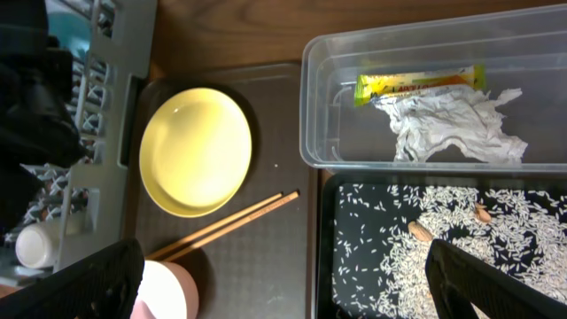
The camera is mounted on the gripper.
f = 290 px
Question: I need the approach-axis distance from the fingertips to the grey dish rack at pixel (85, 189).
Answer: 270 millimeters

Question: lateral offset of the yellow plate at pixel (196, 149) from the end effector's fingertips.
Answer: left: 128 millimeters

Question: Sideways move to line up with the grey dish rack, please.
Answer: left: 275 millimeters

Question: What's the remaining forward stroke to the yellow plate?
Answer: 322 millimeters

